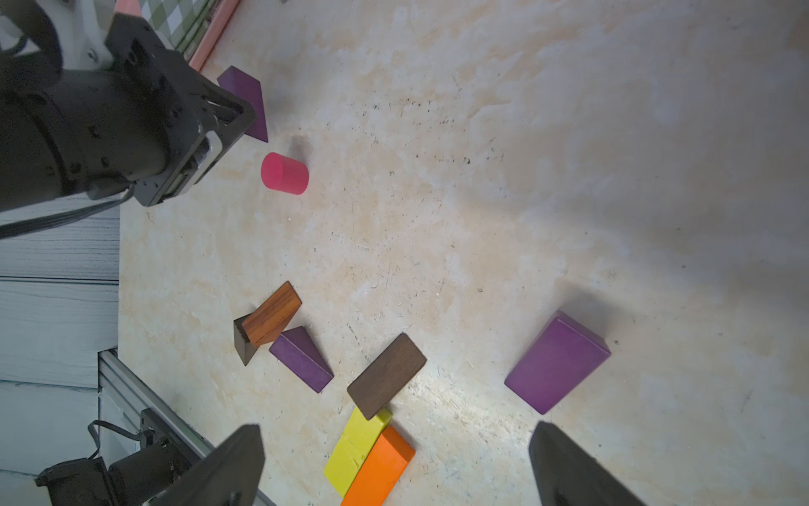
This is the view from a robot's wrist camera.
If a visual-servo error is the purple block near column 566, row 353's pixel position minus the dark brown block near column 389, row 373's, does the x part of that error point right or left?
Right.
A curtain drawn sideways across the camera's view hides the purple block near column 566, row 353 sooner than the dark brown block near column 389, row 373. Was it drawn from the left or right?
Right.
